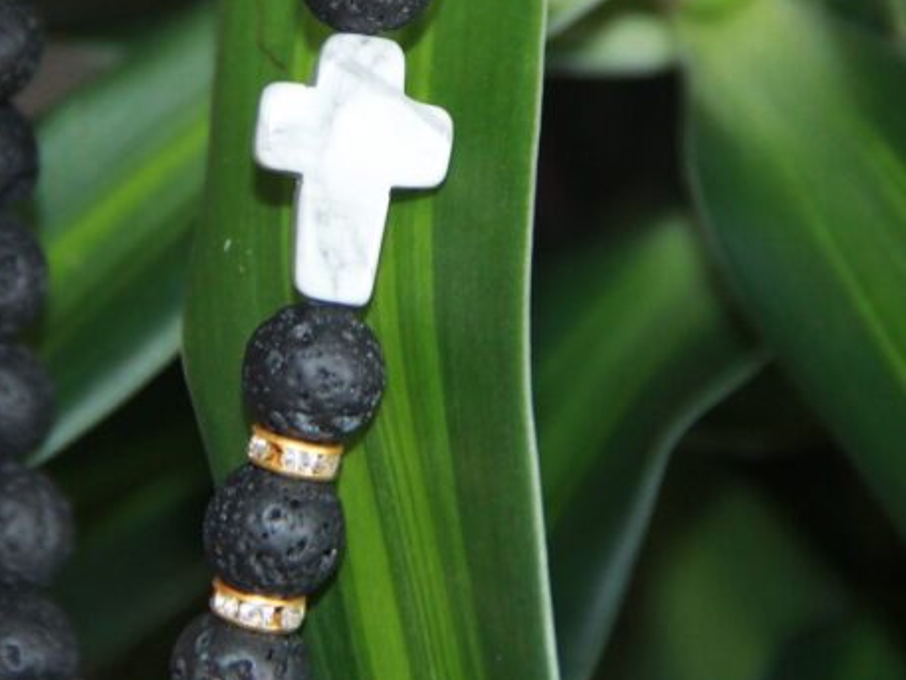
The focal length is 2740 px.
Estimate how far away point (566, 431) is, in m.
0.20
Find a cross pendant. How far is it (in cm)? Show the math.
Position in the image: (349, 159)
Endpoints: (332, 302), (365, 36)
Span in the image = sqrt((365 - 332)^2 + (302 - 36)^2) = 268 px
True span ≈ 1.6 cm
Distance = focal length * true span / span in the image = 2740 * 1.6 / 268 = 16.4 cm
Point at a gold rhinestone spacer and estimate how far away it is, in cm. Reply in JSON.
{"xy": [256, 609], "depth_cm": 16.3}
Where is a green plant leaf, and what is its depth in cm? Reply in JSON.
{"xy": [441, 393], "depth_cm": 15.9}
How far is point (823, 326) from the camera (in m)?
0.18
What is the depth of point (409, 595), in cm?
16.1
